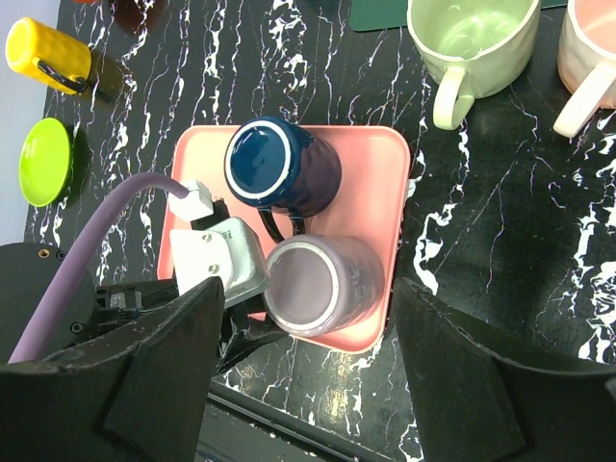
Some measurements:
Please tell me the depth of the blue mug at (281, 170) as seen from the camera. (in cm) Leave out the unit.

32.0

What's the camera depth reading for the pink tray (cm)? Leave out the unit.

37.2

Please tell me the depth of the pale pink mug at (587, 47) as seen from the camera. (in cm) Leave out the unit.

22.3

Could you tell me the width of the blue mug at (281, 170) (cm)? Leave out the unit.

11.2

